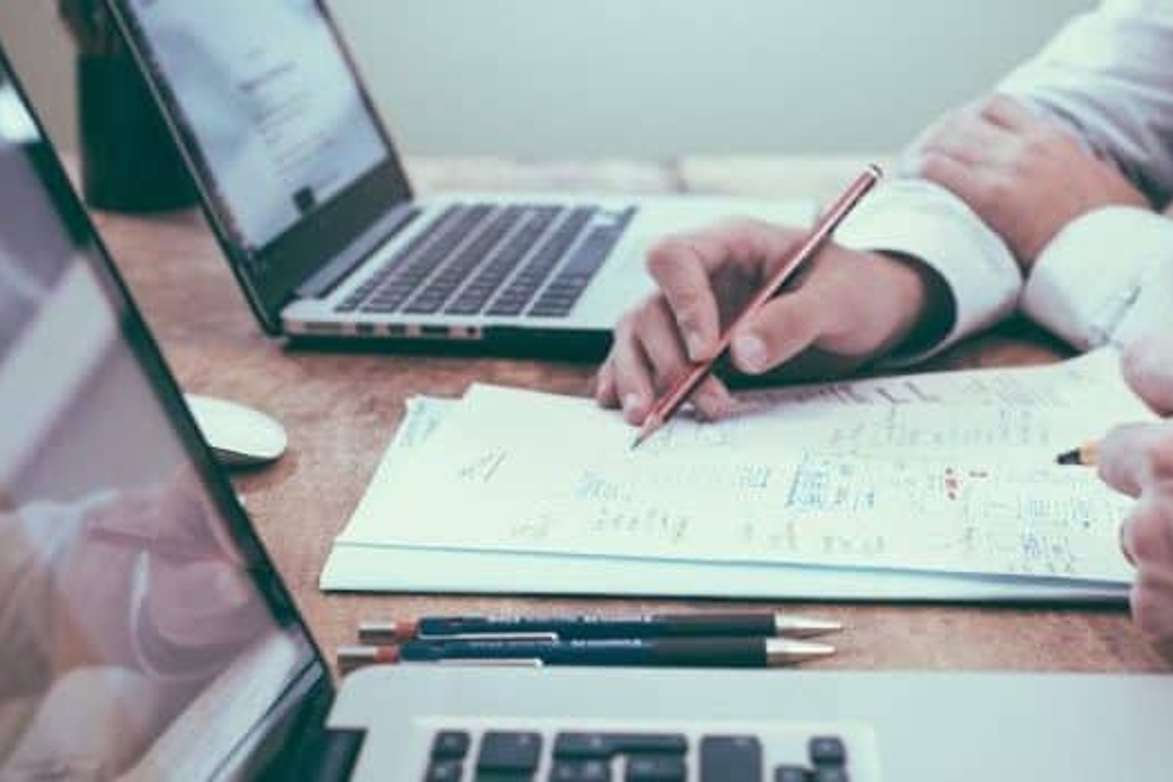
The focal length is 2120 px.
Operator: i need the depth for the laptop keyboard at (494, 262)
Robot: 34.1 inches
Operator: Need the pen on desk at (595, 653)'s length.
Robot: 5.2 inches
Operator: How far would I have to move to get from the laptop keyboard at (494, 262) to the pen on desk at (595, 653) in a straight line?
Robot: 12.7 inches
